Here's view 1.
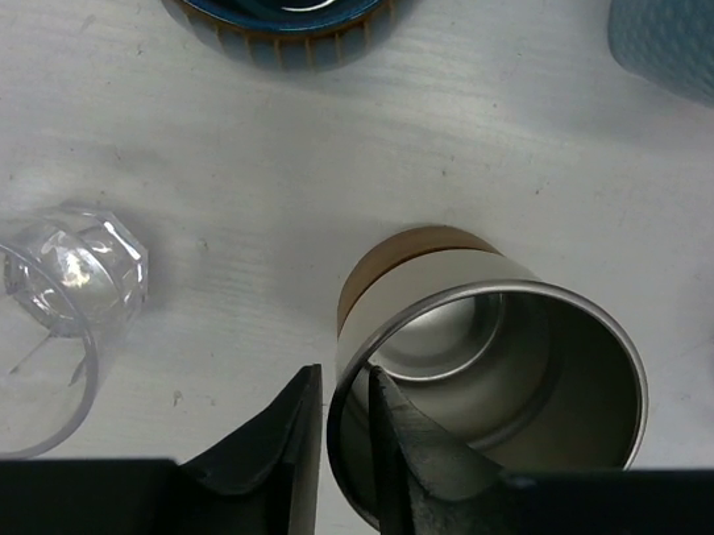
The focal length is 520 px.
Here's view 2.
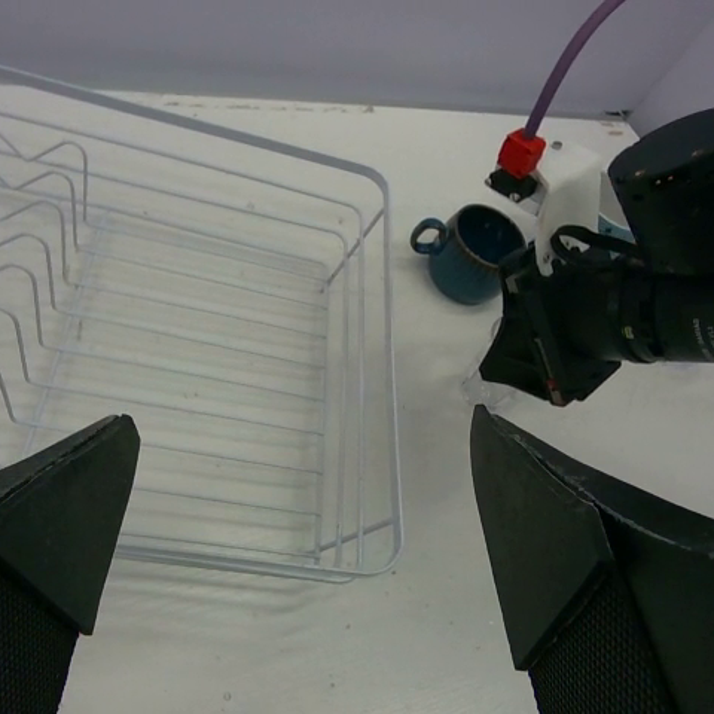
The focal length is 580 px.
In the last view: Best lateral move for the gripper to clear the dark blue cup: left.
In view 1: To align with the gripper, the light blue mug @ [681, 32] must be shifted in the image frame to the left.
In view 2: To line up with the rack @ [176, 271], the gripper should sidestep left.
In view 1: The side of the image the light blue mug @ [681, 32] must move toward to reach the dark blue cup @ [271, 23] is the left.
